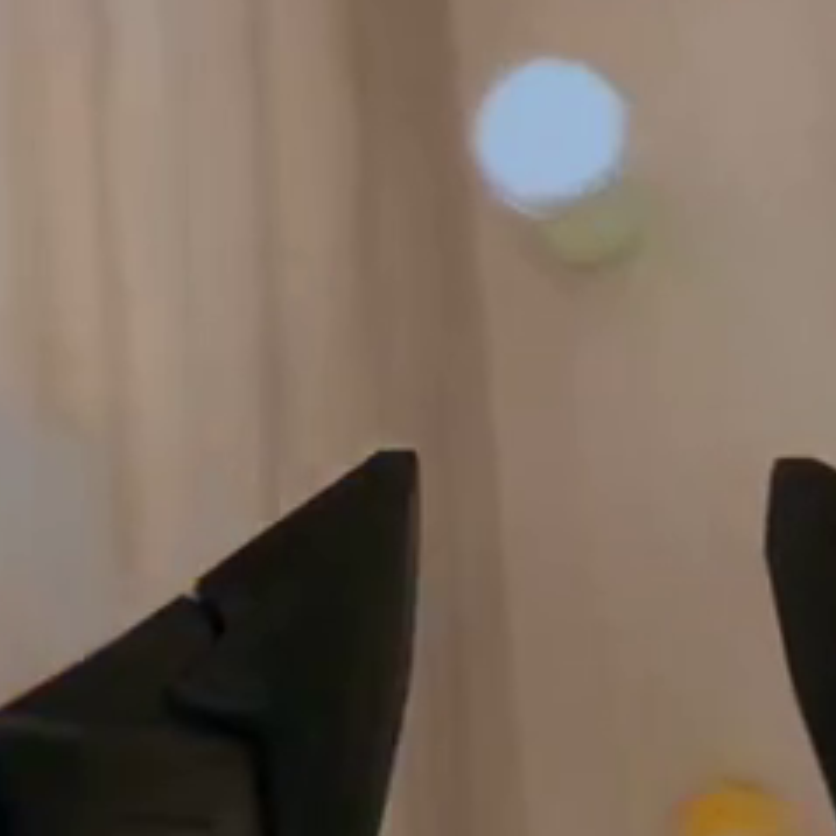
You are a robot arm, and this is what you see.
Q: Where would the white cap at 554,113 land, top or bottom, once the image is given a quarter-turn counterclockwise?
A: top
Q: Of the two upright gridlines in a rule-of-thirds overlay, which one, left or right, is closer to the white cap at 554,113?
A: right
